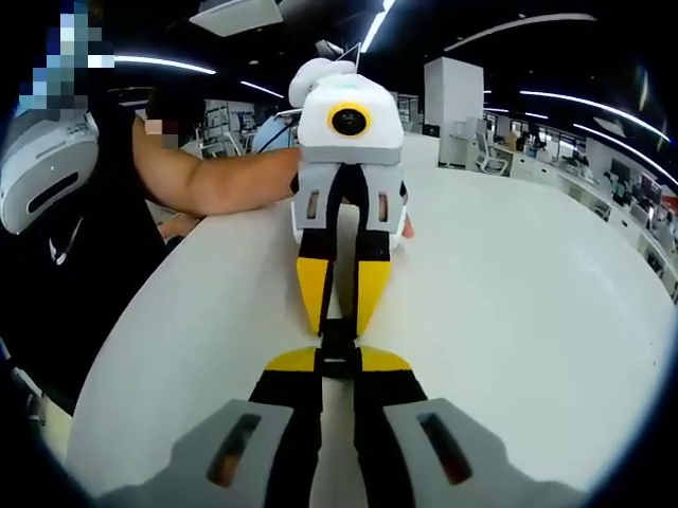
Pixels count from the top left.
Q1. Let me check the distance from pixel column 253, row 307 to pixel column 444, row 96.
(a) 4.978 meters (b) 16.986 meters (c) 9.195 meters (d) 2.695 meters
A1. a

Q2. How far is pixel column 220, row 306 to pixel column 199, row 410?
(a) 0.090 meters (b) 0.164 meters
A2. a

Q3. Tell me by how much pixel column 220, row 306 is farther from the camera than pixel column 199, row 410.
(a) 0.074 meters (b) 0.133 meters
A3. a

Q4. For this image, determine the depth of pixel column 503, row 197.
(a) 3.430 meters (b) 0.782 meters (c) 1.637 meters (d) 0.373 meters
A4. d

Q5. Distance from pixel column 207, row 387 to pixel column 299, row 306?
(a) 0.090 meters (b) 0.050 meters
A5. a

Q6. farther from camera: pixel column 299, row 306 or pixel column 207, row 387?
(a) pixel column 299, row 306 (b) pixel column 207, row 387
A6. a

